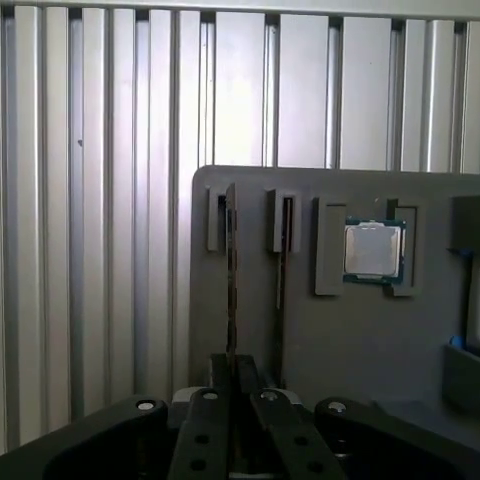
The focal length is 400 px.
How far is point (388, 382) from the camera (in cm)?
24.5
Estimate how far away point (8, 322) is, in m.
0.24
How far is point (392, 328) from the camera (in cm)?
24.3
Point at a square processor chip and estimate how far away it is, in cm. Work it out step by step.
Location: (374, 242)
Edges: (372, 282), (375, 220)
Span in pixels = √((375 − 372)² + (282 − 220)²) = 62 px
Actual span ≈ 3.7 cm
Depth = focal length × actual span / span in pixels = 400 × 3.7 / 62 = 23.9 cm
